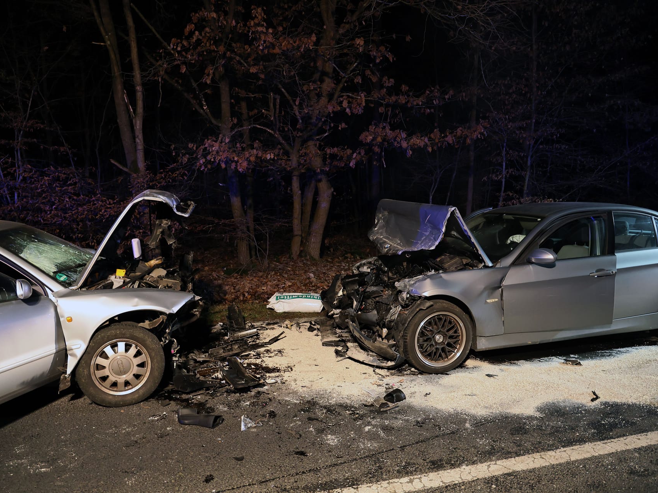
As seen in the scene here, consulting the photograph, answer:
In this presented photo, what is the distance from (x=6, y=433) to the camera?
4242 mm

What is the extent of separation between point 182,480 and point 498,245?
4.28 metres

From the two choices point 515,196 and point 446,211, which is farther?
point 515,196

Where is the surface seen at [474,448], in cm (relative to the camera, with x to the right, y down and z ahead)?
(109, 151, 386)

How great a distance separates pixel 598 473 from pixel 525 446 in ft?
1.68

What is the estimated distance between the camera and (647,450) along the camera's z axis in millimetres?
3814

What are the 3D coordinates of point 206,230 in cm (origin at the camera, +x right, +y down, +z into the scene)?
(-283, -37, 1184)

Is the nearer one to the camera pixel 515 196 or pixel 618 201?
pixel 515 196

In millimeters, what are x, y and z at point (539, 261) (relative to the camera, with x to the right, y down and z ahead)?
(2185, 159, 5375)

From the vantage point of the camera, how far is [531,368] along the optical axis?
5.48m

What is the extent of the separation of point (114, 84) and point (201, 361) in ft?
24.7

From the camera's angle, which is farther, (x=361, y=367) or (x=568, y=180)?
(x=568, y=180)

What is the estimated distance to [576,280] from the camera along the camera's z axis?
5610mm

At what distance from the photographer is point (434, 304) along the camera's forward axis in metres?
5.37

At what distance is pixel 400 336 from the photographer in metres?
5.36

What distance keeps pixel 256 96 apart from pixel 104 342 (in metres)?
7.47

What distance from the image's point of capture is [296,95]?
38.0 ft

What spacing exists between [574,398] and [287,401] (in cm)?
262

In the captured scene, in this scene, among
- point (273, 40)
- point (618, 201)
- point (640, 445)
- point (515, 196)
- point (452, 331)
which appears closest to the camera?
point (640, 445)

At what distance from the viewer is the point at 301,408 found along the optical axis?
461cm

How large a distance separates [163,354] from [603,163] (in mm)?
13652

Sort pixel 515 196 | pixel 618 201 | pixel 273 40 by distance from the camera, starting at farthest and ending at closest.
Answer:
pixel 618 201
pixel 515 196
pixel 273 40

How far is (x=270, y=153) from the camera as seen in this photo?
10162mm
